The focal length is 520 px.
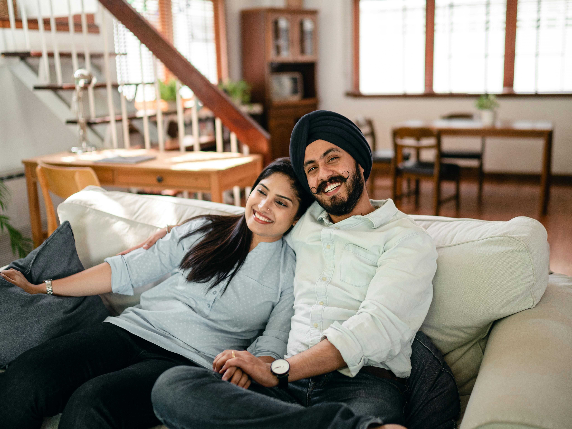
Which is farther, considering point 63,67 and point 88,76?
point 63,67

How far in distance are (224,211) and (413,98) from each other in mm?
4957

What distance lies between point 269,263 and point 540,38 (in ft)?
17.7

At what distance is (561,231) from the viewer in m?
4.11

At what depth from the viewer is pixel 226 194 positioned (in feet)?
15.0

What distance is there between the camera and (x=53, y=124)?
4.05m

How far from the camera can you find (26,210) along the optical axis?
149 inches

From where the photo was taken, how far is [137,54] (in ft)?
16.5

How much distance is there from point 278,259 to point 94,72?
9.83ft

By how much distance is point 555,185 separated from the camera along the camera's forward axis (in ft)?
18.7

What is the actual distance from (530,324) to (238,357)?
74cm

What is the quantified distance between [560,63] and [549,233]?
2.59 m

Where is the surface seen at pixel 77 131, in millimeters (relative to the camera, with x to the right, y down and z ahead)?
(-1545, -615, 3890)

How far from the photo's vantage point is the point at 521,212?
4642 millimetres

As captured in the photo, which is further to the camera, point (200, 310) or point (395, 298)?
point (200, 310)

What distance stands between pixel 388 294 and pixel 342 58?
576 centimetres

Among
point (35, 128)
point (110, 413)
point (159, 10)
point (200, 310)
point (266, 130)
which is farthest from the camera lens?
point (266, 130)

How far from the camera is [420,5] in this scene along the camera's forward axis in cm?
615

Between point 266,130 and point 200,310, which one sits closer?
point 200,310

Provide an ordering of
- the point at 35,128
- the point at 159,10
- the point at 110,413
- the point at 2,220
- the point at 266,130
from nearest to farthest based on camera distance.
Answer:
1. the point at 110,413
2. the point at 2,220
3. the point at 35,128
4. the point at 159,10
5. the point at 266,130

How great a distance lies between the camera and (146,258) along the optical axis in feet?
5.61

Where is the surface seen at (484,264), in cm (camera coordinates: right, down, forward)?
(54, 14, 142)

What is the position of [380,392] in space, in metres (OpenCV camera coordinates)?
(0.23, 0.44, 1.27)
